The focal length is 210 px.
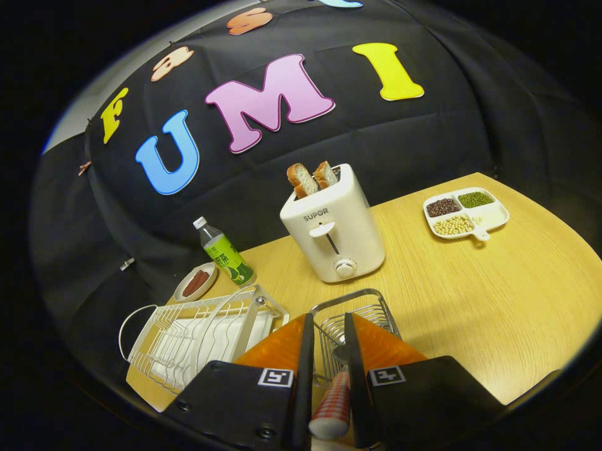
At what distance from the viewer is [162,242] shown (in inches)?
32.30

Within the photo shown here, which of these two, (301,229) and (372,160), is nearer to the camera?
(301,229)

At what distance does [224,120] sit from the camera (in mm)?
553

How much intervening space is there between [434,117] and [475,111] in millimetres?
210

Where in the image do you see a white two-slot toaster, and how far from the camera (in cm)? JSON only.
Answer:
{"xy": [335, 231], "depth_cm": 26.9}

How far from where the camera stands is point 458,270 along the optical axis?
0.22m

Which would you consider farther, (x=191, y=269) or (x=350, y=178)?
(x=191, y=269)

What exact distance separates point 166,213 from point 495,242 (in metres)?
1.02

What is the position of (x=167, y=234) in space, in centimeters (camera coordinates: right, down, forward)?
(-60.7, 3.8, 78.2)

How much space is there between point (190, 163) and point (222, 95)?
0.955 ft

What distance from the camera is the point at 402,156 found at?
0.54 m

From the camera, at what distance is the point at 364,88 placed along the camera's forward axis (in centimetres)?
46.0

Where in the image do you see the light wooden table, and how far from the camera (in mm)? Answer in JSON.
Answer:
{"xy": [488, 300], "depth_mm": 151}

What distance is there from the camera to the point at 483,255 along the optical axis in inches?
8.19

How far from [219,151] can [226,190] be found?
0.504 feet

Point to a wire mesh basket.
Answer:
[359,308]

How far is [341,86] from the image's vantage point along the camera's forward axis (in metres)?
0.47

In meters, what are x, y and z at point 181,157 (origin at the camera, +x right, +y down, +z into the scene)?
(-0.442, -0.282, 0.617)

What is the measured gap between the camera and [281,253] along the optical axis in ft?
1.77

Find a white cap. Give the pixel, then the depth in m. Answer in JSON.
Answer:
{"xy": [200, 223], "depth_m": 0.418}

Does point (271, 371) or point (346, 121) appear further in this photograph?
point (346, 121)

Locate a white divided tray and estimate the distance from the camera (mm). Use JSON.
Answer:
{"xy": [491, 216], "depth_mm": 239}
